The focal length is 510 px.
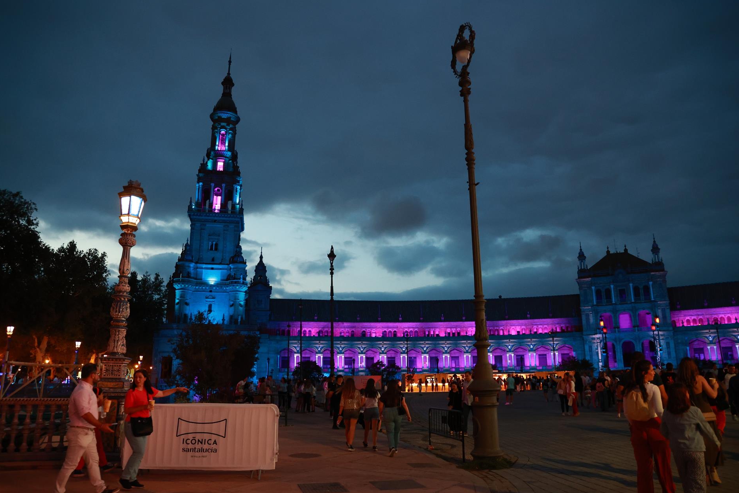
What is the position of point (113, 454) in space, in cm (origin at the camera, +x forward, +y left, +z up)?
(1032, 517, -419)

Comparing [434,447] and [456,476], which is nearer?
[456,476]

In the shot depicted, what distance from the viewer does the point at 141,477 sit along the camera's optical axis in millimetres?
9351

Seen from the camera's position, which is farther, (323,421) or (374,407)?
(323,421)

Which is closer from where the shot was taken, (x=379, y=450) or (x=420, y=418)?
(x=379, y=450)

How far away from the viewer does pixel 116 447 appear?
10.6 meters

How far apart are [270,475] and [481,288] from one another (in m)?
6.04

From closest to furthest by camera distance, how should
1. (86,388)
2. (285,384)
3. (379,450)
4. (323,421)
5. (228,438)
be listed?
(86,388) < (228,438) < (379,450) < (323,421) < (285,384)

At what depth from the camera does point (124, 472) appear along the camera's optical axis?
8.33 meters

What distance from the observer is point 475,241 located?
1194cm

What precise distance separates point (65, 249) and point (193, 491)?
54993mm

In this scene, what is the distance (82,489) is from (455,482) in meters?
6.40

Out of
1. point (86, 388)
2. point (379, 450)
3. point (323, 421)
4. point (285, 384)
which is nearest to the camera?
point (86, 388)

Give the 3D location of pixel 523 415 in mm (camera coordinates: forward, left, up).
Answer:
(25186, -7581, -8296)

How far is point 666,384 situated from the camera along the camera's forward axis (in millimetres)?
8928

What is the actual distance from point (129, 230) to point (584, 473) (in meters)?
10.6

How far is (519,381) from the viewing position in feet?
237

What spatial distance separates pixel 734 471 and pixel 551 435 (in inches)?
265

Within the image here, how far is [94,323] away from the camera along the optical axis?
55.7m

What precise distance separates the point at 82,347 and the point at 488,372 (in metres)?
58.1

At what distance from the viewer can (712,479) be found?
8.87 m

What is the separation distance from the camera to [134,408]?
8.41 metres

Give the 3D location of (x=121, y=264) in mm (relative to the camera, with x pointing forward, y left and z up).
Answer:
(10827, 5248, -379)
